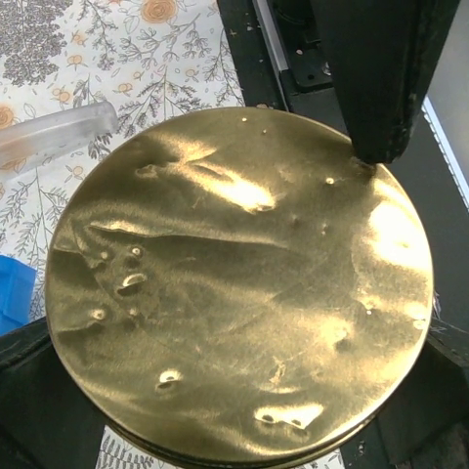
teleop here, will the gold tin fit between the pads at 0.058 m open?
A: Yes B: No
B
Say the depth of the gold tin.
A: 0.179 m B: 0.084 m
B
